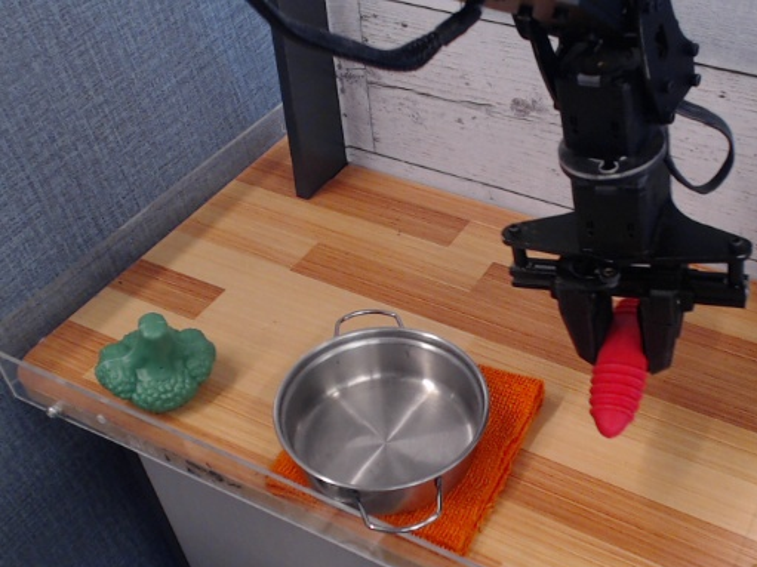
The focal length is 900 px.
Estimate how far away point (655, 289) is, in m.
0.372
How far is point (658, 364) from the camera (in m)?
0.399
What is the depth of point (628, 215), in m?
0.347
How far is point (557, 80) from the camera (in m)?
0.319
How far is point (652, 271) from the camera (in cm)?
38.0
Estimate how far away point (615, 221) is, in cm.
35.1
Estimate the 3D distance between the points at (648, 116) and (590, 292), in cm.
8.5
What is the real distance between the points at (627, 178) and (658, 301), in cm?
6.3
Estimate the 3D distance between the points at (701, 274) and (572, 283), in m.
0.053
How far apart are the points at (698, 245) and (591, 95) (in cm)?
8.0
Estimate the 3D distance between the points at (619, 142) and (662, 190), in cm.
5.3
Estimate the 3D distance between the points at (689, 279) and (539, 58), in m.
0.113
